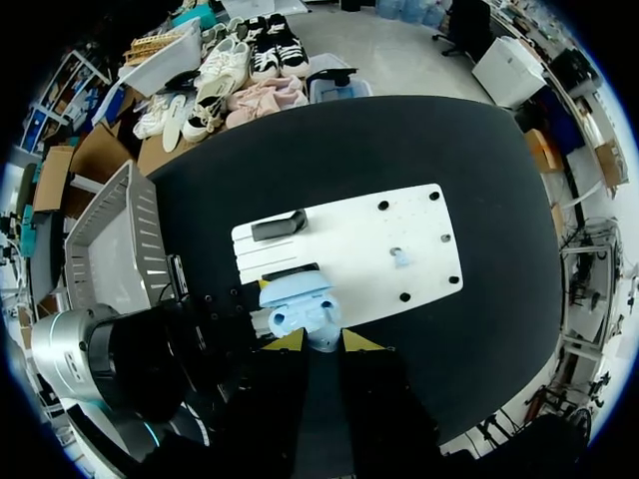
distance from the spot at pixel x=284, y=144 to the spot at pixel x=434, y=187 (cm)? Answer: 22.7 cm.
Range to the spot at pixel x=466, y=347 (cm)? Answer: 26.0 cm.
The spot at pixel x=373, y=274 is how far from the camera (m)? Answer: 0.257 m.
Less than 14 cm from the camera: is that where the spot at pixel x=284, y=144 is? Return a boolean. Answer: False
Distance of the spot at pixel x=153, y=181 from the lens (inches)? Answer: 10.9 in.
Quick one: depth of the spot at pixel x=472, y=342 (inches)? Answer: 10.2 in.
